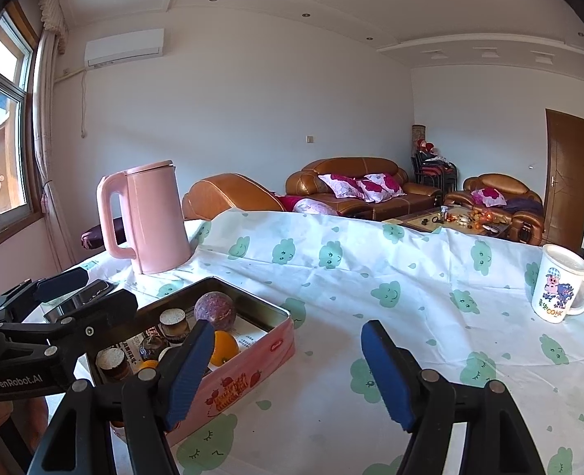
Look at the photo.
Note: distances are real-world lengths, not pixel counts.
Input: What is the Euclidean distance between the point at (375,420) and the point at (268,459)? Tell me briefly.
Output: About 0.09 metres, straight-line.
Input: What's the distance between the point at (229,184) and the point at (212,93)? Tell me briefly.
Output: Estimated: 1.42 metres.
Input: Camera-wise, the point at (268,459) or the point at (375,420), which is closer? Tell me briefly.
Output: The point at (268,459), it seems.
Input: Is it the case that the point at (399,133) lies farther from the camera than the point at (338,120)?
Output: Yes.
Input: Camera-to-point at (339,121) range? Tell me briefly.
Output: About 3.13 metres.
